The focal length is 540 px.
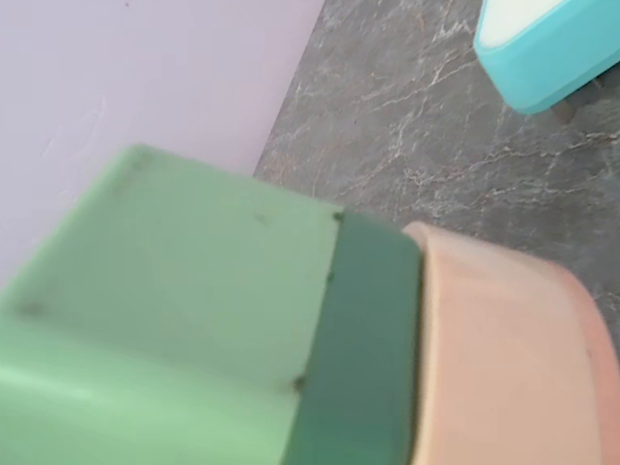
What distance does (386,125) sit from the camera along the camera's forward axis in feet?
1.034

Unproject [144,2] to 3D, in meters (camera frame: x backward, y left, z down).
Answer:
(-0.481, 0.124, -0.168)

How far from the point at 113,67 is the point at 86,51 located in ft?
0.065

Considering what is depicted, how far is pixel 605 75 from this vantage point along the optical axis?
194 mm

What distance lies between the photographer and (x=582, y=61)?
171 millimetres

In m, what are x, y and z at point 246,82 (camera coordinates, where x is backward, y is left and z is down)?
(-0.518, 0.049, -0.124)

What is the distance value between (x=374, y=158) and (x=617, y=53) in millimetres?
160

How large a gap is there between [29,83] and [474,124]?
0.356 metres

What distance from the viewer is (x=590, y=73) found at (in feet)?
0.571

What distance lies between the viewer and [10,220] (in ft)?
1.550

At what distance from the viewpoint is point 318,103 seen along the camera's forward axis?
1.351 feet

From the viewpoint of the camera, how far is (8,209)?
471 millimetres

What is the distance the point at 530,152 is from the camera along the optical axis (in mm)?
212

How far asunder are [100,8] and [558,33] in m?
0.397

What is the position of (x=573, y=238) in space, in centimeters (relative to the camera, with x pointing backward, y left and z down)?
(-18.0, -9.4, 0.2)

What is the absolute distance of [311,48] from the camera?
467 millimetres

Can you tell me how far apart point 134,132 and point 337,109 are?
19.4cm
